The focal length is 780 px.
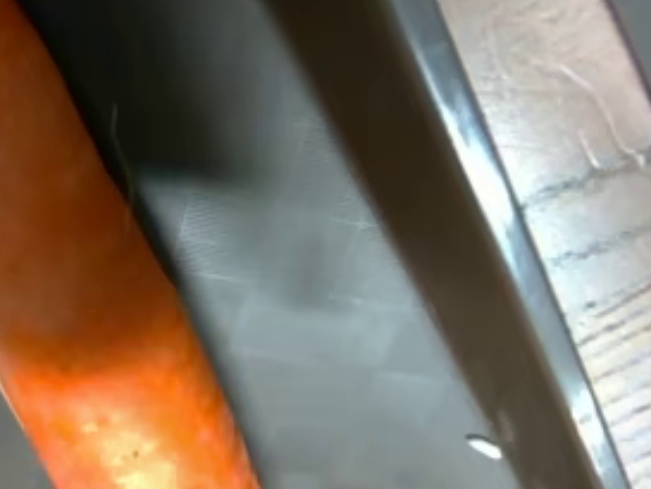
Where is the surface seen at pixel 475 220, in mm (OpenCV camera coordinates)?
(18, -3, 100)

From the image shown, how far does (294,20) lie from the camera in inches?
3.72

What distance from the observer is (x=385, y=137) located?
10.5cm

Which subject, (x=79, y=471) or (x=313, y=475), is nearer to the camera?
(x=79, y=471)

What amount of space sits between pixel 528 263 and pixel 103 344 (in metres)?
0.054

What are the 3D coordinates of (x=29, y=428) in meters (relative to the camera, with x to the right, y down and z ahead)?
(-0.039, 0.024, 0.097)

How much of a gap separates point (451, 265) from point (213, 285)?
3.5 centimetres

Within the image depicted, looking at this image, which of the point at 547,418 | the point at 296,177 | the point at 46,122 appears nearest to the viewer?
the point at 46,122

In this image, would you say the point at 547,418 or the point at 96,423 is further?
the point at 547,418

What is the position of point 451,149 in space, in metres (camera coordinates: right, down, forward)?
(0.014, -0.011, 0.094)

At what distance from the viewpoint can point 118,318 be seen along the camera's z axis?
0.301ft

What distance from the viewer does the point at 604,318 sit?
5.32 inches

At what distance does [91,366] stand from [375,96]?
0.048m

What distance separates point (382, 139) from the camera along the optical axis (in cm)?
10.5

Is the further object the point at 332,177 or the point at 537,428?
the point at 537,428

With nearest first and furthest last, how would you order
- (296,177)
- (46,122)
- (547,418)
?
(46,122) < (296,177) < (547,418)

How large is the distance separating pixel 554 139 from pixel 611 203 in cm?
1.6

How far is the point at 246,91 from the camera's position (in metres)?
0.098

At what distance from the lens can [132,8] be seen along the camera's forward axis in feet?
0.295

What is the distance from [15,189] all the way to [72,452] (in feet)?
0.118

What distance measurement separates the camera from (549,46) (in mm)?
108

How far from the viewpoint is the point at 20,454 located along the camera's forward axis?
121mm
